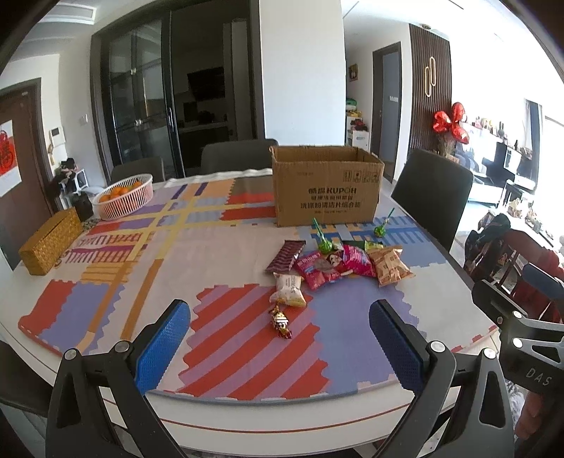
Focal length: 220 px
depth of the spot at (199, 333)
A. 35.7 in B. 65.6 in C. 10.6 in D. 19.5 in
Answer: C
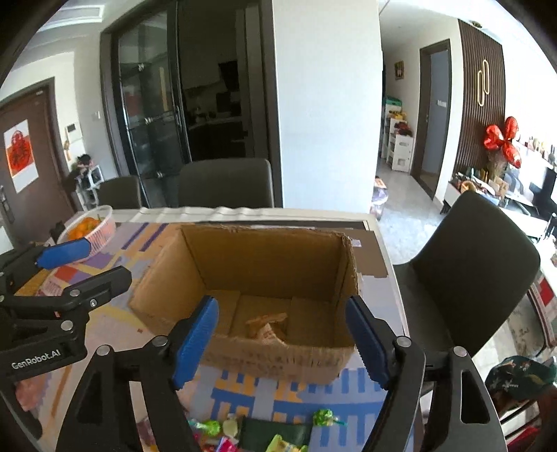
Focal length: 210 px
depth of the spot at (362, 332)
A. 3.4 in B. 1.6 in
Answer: A
